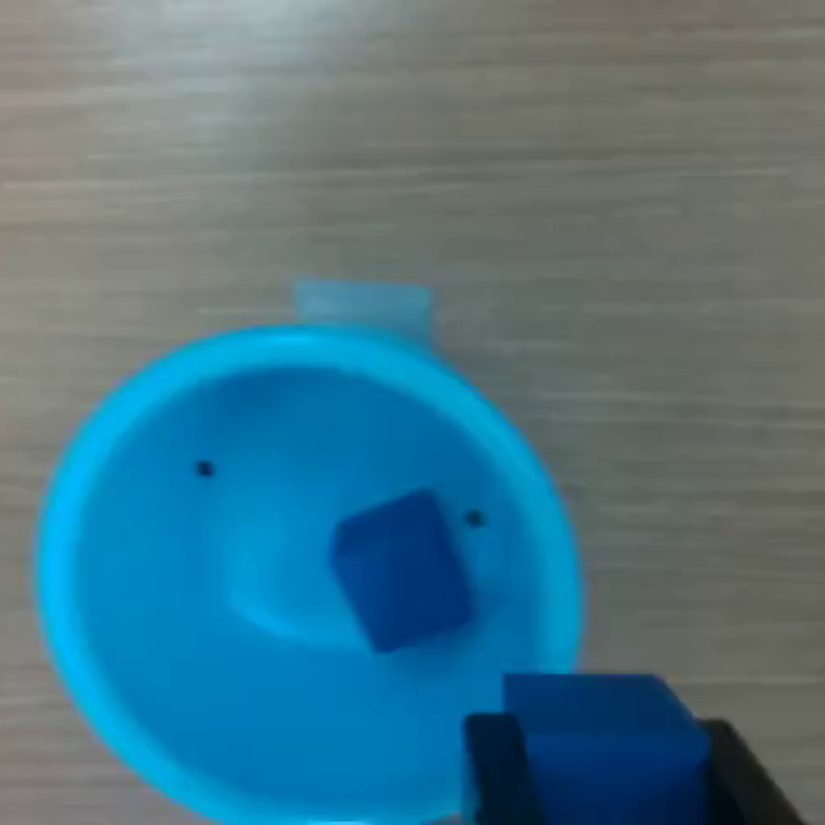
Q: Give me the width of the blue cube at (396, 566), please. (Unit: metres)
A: about 0.026 m
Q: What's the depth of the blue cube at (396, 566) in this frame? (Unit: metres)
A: about 0.232 m
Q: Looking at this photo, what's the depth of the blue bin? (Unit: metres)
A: about 0.246 m
